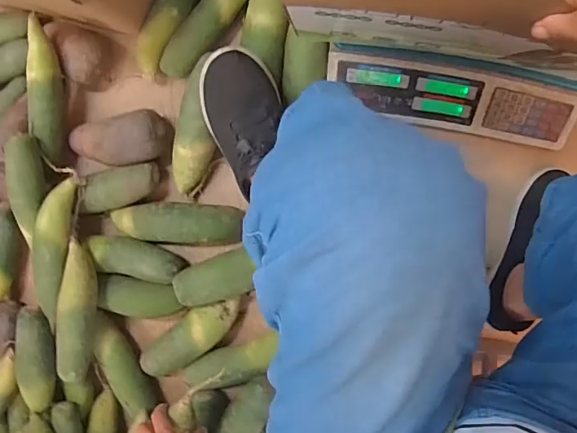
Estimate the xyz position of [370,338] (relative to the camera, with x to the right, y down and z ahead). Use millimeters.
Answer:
(37, 54, 218)

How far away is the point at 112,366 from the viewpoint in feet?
2.298

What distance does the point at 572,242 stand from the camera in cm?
42.6

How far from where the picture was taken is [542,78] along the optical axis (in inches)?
21.43

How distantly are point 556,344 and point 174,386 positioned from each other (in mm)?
557

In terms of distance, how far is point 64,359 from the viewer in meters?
0.653

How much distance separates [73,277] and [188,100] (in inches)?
11.14

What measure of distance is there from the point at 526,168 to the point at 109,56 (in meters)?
0.622

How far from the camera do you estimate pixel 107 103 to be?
717mm

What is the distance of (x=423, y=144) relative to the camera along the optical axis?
22.1 centimetres

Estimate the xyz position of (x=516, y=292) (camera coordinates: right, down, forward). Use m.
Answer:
(0.275, 0.087, 0.558)

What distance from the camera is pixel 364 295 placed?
0.209m

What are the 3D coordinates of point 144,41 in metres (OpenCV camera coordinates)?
(-0.202, -0.249, 0.655)

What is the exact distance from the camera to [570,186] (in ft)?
1.624

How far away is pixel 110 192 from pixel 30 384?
12.70 inches

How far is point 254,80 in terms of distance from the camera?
589mm

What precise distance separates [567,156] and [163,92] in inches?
22.80
